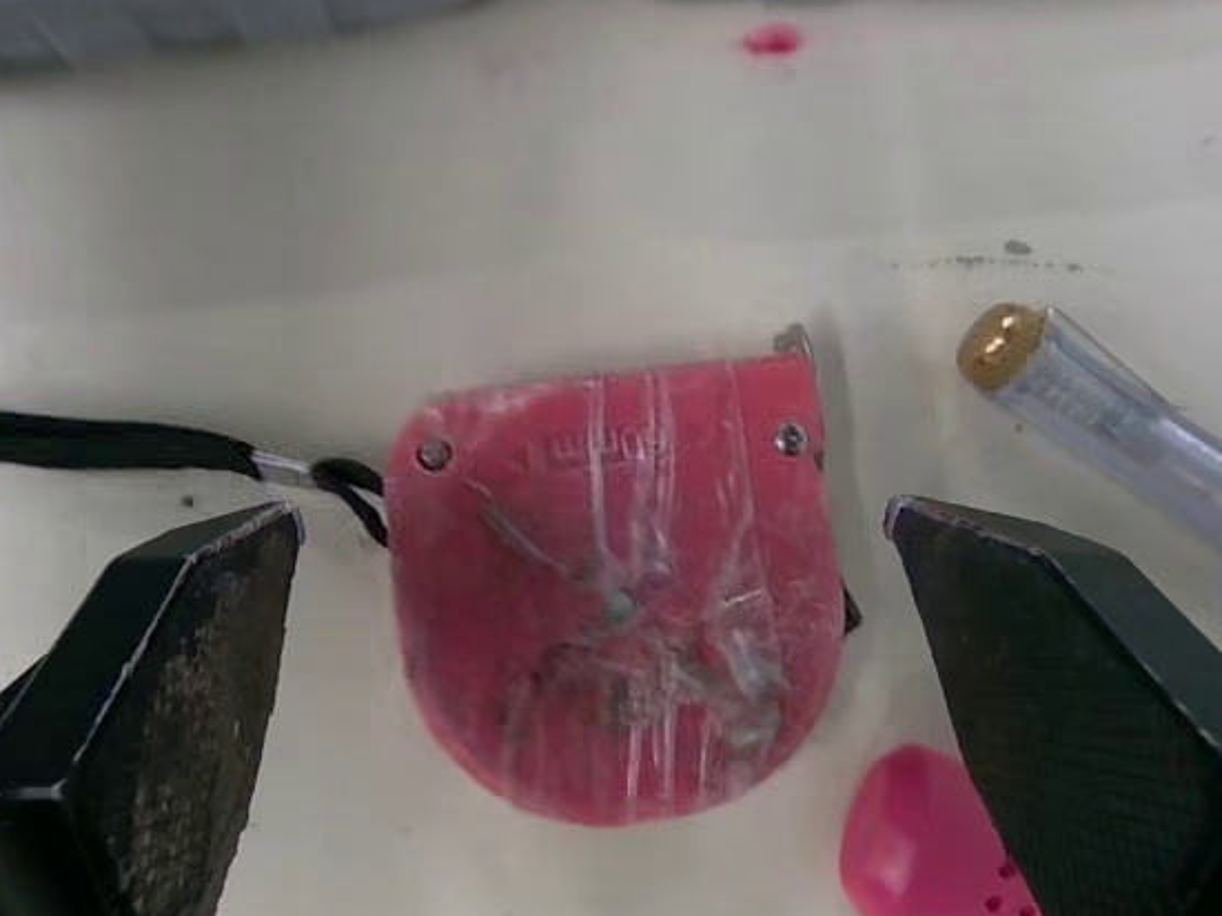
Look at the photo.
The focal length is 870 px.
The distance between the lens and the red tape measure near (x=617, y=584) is 10 cm.
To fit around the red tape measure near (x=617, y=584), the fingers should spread 5 cm.
